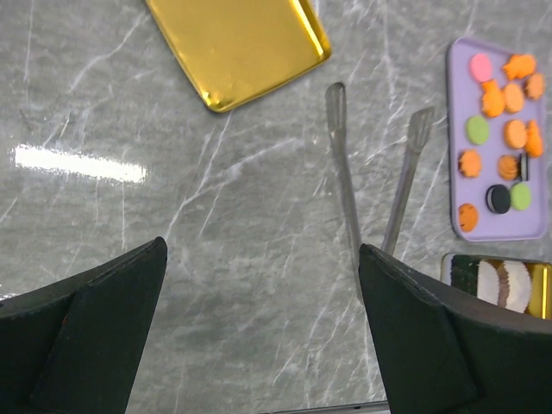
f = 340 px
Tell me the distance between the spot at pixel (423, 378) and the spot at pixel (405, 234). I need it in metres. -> 0.398 metres.
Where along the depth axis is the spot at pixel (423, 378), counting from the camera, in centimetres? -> 8.5 centimetres.
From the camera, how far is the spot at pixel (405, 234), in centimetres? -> 45.7 centimetres.
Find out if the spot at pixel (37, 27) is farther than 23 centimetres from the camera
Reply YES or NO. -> YES.
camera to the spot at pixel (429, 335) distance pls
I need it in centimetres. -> 8.2 centimetres.
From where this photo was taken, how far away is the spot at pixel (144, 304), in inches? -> 5.0 inches.
